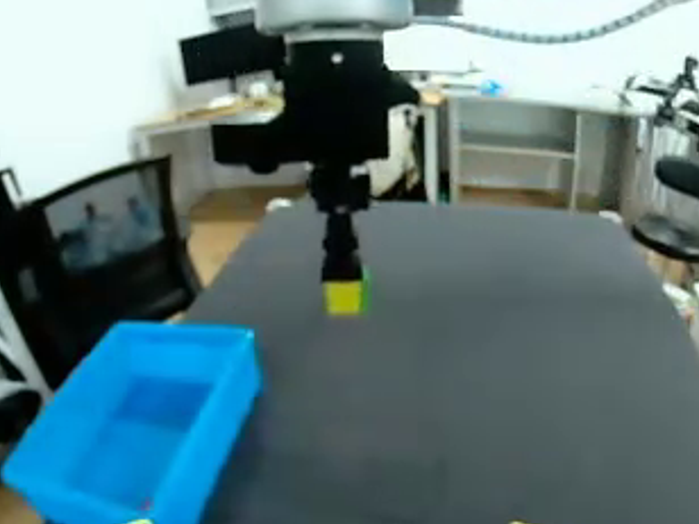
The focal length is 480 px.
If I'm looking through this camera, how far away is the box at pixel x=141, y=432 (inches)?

16.9 inches, roughly.

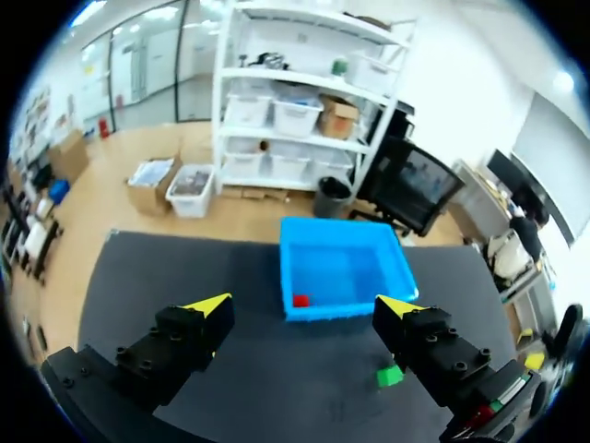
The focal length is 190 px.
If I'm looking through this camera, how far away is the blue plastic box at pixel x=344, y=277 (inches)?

14.2 inches, roughly.

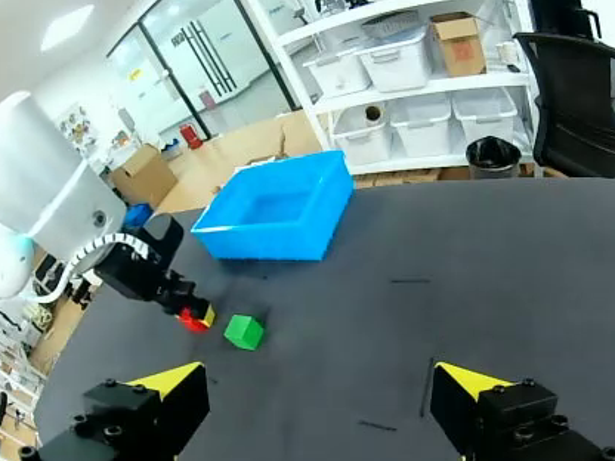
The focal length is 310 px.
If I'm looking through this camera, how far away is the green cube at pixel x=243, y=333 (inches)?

13.3 inches, roughly.

